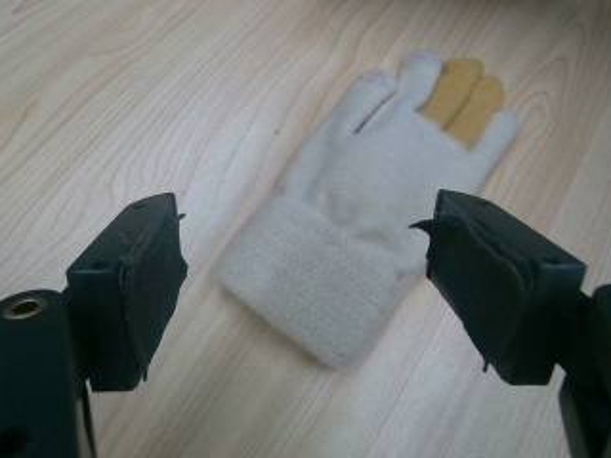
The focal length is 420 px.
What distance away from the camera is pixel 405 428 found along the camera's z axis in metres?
0.18

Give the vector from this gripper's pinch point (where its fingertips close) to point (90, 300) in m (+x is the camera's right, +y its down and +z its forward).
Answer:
(-0.036, 0.017, -0.037)

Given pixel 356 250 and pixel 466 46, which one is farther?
pixel 466 46

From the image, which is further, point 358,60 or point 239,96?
point 358,60

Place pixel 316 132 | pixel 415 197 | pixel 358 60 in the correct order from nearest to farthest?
1. pixel 415 197
2. pixel 316 132
3. pixel 358 60

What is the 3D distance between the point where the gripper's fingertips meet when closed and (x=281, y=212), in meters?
0.09

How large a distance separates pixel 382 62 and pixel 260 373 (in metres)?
0.20

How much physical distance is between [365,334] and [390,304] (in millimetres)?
19

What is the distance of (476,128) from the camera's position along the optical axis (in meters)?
0.24

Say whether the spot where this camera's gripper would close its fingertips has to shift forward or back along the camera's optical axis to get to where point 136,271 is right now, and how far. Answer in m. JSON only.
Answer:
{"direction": "back", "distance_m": 0.032}

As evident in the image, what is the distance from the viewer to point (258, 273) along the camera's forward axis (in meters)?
0.18

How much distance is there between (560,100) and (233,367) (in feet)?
0.84

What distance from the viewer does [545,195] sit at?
241mm

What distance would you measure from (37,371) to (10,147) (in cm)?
20.6

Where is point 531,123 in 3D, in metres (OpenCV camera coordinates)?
(0.138, -0.065, 0.261)

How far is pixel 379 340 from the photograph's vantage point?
7.70 inches

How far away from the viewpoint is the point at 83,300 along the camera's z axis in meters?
0.07

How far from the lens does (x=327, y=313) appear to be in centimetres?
17.9

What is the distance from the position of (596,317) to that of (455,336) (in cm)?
14.0

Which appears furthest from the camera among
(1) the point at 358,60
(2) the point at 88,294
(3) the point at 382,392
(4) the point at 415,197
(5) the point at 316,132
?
(1) the point at 358,60

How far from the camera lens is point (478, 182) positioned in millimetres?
232

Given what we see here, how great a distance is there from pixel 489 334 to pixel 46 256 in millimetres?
192

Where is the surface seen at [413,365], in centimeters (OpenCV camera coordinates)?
(4.9, 6.3, 19.3)

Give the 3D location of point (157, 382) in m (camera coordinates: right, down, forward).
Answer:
(-0.064, 0.067, 0.175)

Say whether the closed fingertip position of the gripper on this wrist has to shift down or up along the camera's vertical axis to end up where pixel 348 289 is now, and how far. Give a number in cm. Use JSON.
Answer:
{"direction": "down", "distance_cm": 3.1}

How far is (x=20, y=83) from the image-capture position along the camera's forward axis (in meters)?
0.23

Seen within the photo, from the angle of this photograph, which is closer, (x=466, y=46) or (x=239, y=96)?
(x=239, y=96)
